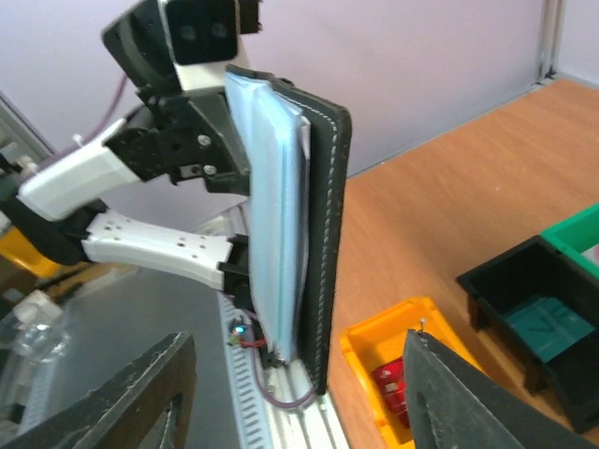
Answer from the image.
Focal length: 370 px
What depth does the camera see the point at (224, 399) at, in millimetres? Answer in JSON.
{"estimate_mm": 523}

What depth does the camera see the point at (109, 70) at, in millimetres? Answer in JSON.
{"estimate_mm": 605}

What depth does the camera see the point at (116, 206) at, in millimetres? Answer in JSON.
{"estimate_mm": 766}

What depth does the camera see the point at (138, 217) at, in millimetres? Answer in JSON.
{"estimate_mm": 794}

